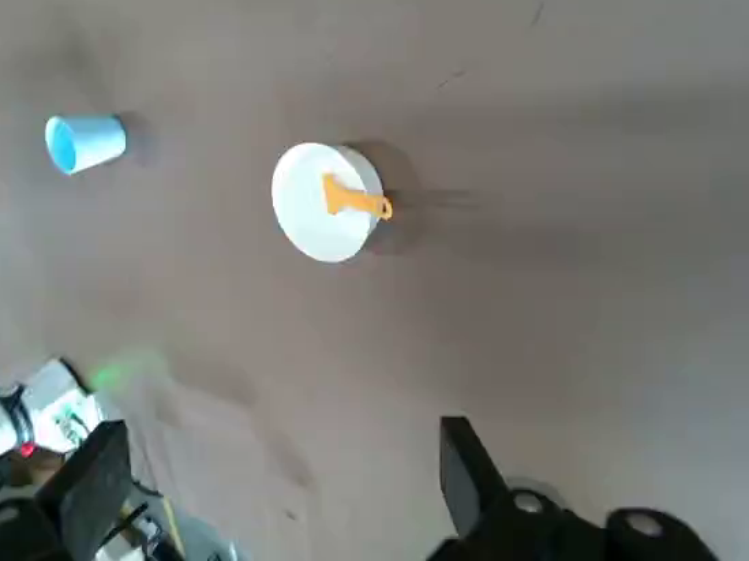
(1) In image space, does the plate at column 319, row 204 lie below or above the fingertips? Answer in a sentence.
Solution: The plate at column 319, row 204 appears above the fingertips in the photo.
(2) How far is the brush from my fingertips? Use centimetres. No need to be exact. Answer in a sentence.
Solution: The separation between the fingertips and the brush measures 35 cm.
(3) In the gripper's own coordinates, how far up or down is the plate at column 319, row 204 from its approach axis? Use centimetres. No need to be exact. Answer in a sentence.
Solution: In the gripper's own frame, the vertical correction needed to align with the plate at column 319, row 204 is 4 cm up.
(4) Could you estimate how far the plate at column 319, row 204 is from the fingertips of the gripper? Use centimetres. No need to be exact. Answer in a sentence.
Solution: From the fingertips, the distance to the plate comes to 40 cm.
